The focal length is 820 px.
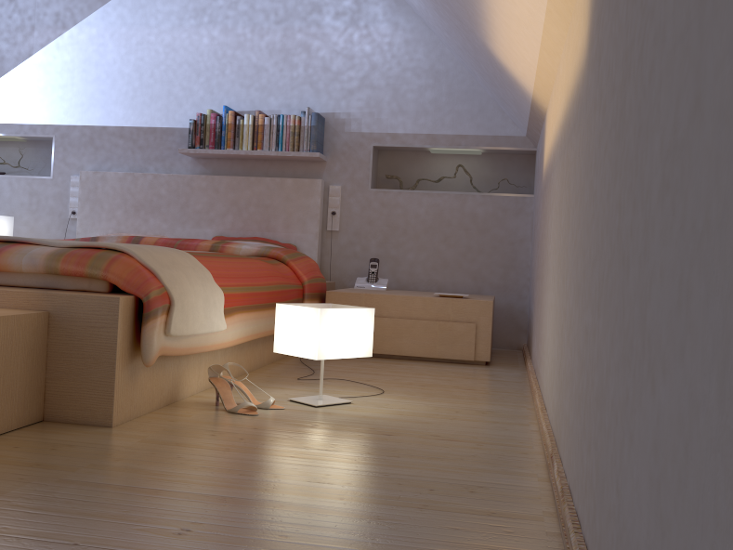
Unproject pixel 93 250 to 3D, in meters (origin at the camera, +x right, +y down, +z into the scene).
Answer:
(-0.82, -0.07, 2.46)

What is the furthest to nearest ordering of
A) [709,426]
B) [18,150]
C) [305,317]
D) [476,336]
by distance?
[18,150], [476,336], [305,317], [709,426]

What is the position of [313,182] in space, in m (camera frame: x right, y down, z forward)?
(-0.33, -0.58, 5.15)

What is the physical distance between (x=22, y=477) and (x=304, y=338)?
3.71 ft

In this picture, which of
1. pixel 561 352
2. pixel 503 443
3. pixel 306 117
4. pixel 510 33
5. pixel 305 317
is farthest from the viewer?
pixel 306 117

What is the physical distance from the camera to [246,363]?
342 cm

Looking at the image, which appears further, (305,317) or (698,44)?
(305,317)

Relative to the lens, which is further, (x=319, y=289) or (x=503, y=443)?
(x=319, y=289)

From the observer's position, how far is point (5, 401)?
6.90 ft

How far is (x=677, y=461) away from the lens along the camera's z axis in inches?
28.2

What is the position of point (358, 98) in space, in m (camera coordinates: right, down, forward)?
(-0.05, -1.12, 5.21)

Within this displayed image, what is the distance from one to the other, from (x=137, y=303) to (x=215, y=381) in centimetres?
43

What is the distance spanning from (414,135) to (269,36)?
1.15 meters

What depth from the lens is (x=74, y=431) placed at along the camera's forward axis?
7.16ft

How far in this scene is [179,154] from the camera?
5406mm

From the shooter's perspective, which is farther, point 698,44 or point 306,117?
point 306,117

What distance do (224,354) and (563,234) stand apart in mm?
1441

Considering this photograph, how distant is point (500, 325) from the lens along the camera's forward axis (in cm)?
507

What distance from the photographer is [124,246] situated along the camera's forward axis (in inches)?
97.3

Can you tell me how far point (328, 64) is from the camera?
524cm

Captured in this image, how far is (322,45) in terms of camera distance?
5.24 meters

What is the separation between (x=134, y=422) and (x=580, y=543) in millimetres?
1403

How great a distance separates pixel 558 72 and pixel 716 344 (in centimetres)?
252
